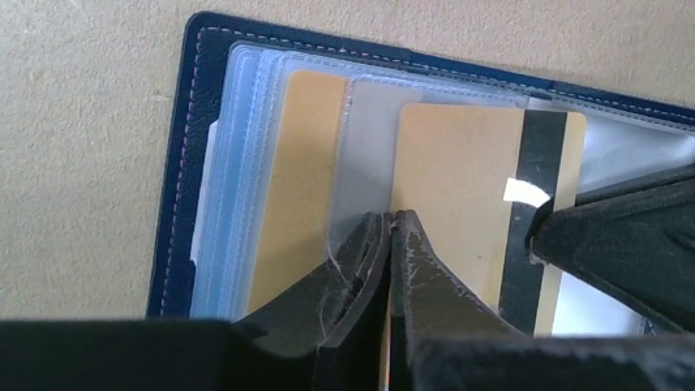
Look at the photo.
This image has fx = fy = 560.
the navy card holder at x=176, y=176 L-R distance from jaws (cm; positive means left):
5.4
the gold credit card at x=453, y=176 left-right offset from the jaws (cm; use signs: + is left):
-1.7
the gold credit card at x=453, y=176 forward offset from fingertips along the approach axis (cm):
1.6
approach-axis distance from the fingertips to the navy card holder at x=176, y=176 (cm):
0.6
